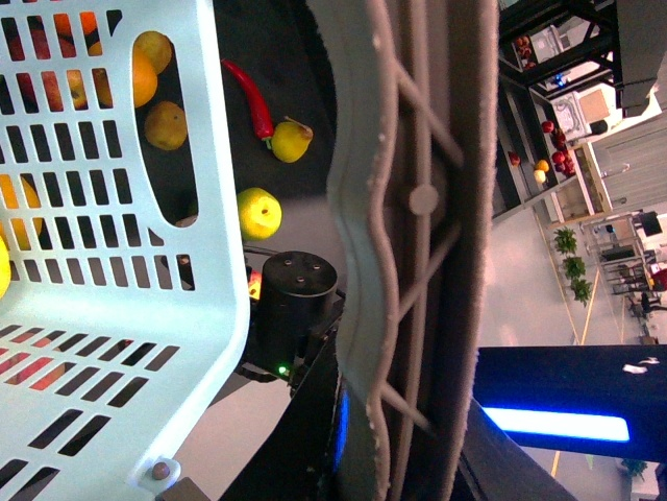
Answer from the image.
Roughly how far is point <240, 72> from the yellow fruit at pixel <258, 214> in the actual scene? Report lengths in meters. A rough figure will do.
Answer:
0.29 meters
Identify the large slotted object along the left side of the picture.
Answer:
It is a pale plastic basket.
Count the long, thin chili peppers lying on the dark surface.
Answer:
There is one chili pepper.
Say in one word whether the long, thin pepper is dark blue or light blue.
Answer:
Red
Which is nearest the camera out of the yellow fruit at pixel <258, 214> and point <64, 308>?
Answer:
point <64, 308>
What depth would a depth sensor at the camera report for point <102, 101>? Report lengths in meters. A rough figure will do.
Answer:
0.24 meters
